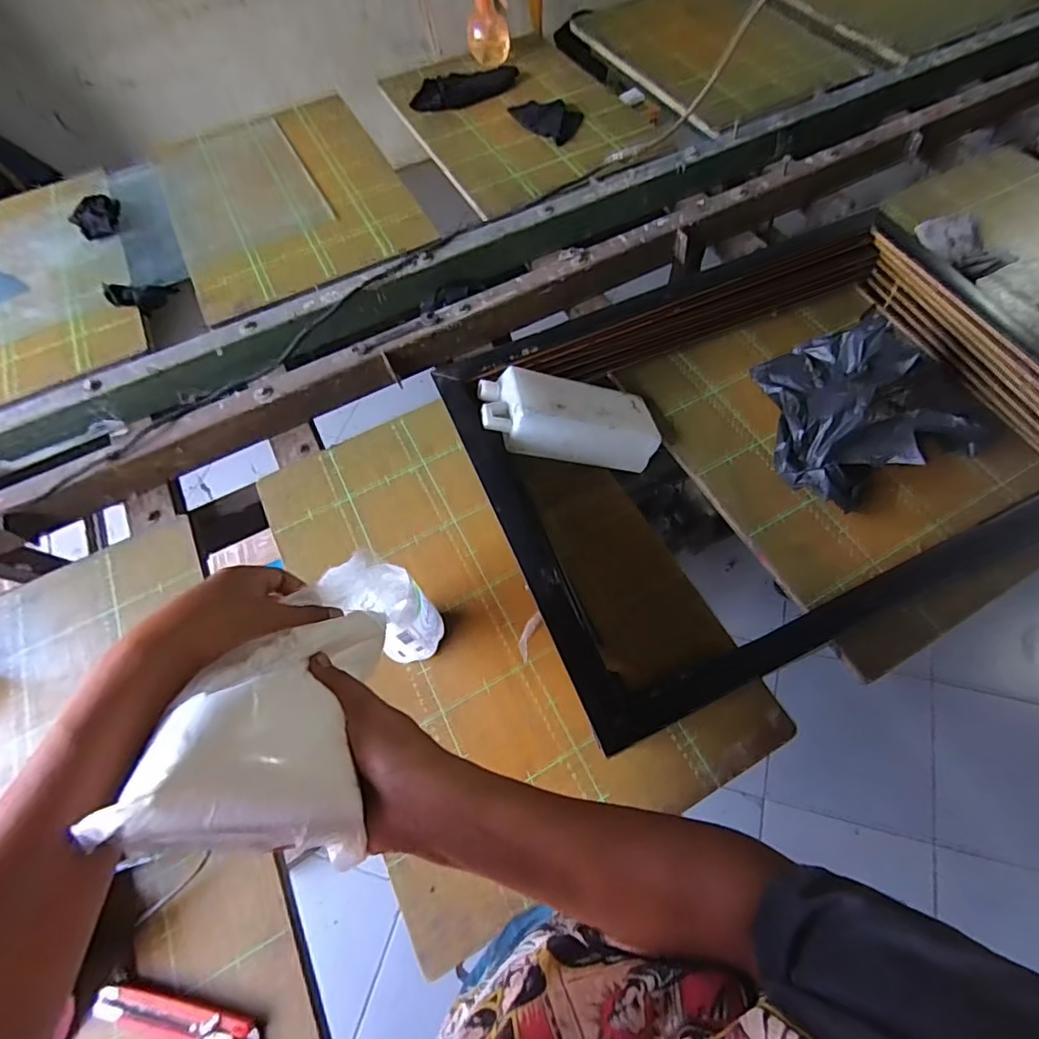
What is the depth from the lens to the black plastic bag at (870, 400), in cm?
64.0
